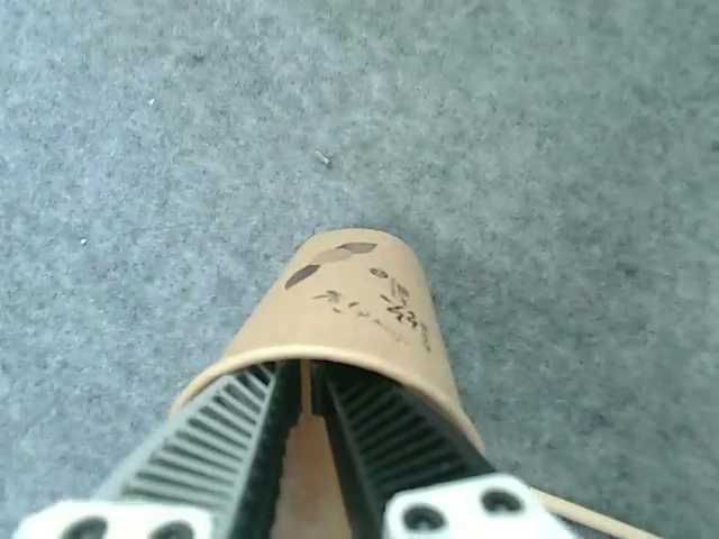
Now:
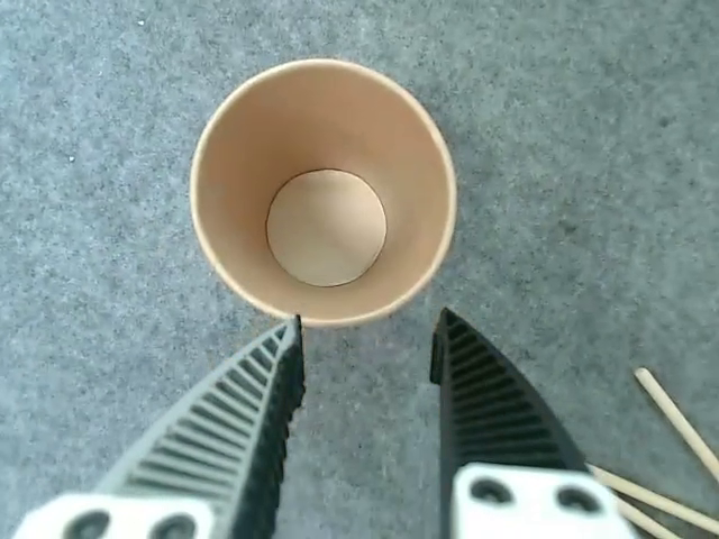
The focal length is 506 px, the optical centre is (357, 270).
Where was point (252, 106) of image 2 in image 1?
moved
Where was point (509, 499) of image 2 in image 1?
on the gripper
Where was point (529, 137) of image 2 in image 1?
[566, 176]
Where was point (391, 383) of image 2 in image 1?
hidden
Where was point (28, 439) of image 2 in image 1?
out of view
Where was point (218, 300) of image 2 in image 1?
hidden
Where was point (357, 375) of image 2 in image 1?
hidden
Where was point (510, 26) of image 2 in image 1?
[530, 65]
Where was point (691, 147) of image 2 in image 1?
out of view
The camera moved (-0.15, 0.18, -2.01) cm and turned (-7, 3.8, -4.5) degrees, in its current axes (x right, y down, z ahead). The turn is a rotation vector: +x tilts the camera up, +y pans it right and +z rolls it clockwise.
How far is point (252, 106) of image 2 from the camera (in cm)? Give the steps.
In image 1: it moved, so can't triangulate
Depth by eye: about 15.6 cm
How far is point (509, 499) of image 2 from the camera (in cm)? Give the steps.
In image 1: it moves with the camera, so can't triangulate
Depth by eye: about 7.6 cm
